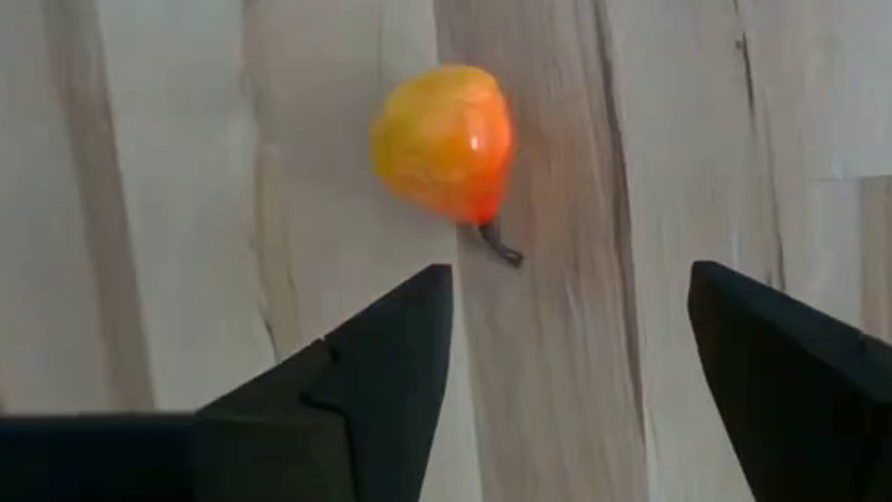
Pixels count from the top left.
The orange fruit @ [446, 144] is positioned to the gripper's left.
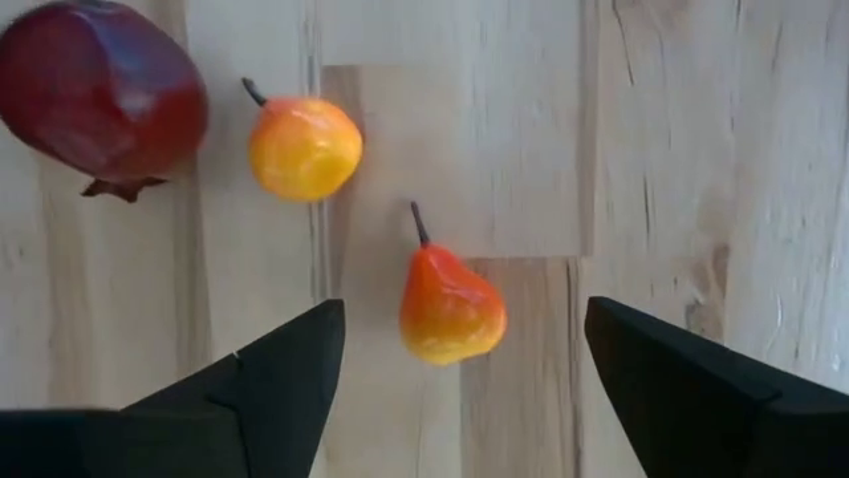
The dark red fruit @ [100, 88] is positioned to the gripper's left.
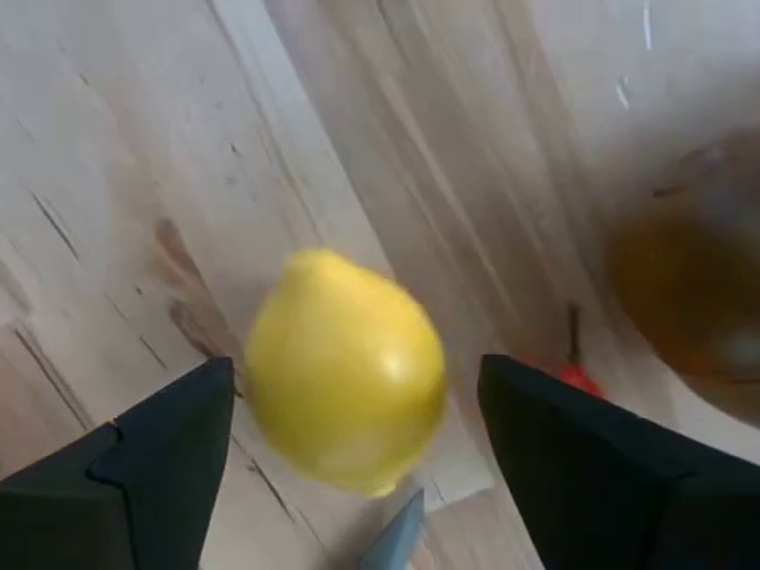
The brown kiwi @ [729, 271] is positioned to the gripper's right.
